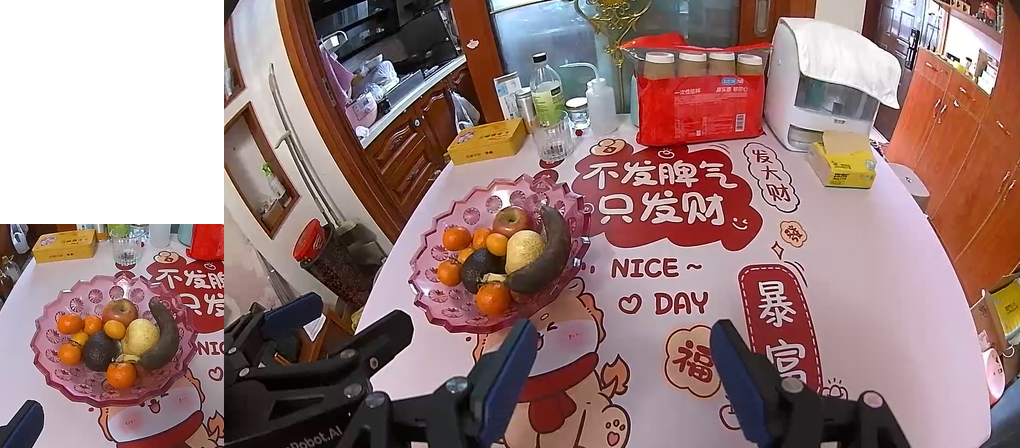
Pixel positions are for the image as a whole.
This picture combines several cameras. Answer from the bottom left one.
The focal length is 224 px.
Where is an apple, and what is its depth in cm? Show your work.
Pixel: (120, 311)
Edges: (103, 308), (138, 315)
Apparent size = √((138 - 103)² + (315 - 308)²) = 36 px
True size ≈ 6.5 cm
Depth = focal length · true size / apparent size = 224 · 6.5 / 36 = 40.4 cm
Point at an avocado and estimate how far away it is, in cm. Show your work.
Pixel: (100, 351)
Edges: (87, 367), (110, 337)
Apparent size = √((110 - 87)² + (367 - 337)²) = 38 px
True size ≈ 6.3 cm
Depth = focal length · true size / apparent size = 224 · 6.3 / 38 = 37.1 cm
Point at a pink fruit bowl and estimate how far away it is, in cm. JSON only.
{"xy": [48, 348], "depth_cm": 36.1}
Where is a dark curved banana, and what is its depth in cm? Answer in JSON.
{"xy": [164, 341], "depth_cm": 34.3}
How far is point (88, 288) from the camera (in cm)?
44.1
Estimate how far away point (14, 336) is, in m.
0.441
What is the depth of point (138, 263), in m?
0.587
